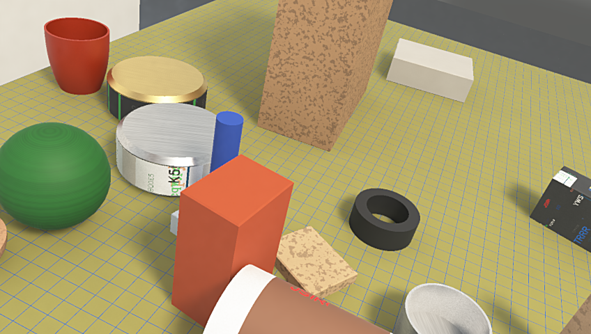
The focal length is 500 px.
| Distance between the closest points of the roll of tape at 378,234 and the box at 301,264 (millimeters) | 33 millimeters |
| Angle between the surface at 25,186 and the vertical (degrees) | 27° |
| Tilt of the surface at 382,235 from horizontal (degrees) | 90° |
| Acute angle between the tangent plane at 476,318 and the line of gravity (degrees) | 2° |
